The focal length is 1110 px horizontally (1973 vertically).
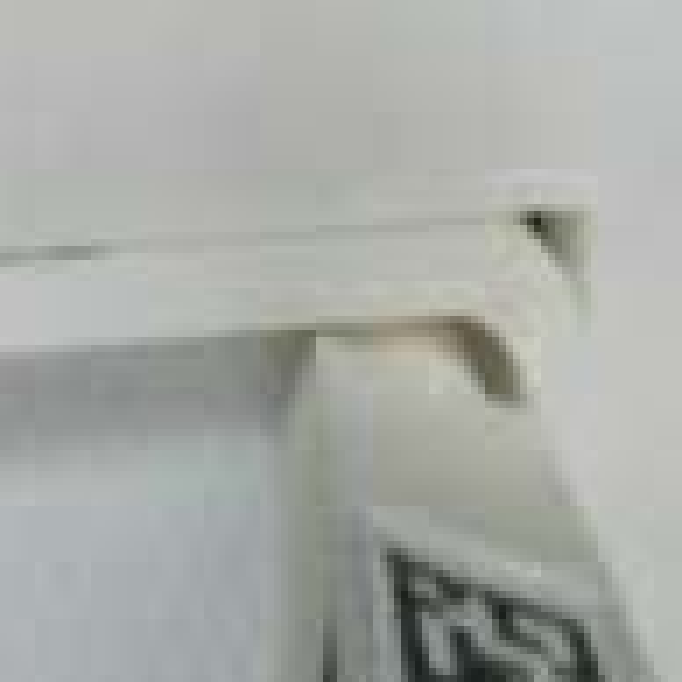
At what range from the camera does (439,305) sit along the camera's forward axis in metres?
0.147

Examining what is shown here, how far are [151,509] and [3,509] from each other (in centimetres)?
2.3

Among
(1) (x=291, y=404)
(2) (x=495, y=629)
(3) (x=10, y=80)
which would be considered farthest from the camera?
(1) (x=291, y=404)

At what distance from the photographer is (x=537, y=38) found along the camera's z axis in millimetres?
145

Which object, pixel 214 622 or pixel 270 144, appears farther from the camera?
pixel 214 622

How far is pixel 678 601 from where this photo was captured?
15.5 cm

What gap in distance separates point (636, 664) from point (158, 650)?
0.097 metres

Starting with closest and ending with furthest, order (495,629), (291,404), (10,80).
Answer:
(495,629) → (10,80) → (291,404)

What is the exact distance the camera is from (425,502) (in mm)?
117

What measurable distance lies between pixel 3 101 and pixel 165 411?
4.3 centimetres

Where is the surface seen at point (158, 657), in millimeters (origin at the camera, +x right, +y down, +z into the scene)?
(-29, 29, 179)

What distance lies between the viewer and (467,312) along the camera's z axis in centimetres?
14.8

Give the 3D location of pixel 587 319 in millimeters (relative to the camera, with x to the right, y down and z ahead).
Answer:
(33, -2, 149)

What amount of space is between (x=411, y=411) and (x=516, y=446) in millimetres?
14

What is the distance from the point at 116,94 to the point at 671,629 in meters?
0.087

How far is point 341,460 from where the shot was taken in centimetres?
12.0

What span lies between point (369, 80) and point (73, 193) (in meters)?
0.039

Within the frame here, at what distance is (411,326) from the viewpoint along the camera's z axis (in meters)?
0.151

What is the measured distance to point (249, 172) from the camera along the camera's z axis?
144 millimetres

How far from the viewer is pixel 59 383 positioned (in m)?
0.173

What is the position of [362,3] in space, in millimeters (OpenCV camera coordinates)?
(3, -24, 143)

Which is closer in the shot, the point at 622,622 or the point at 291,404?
the point at 622,622

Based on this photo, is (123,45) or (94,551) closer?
(123,45)
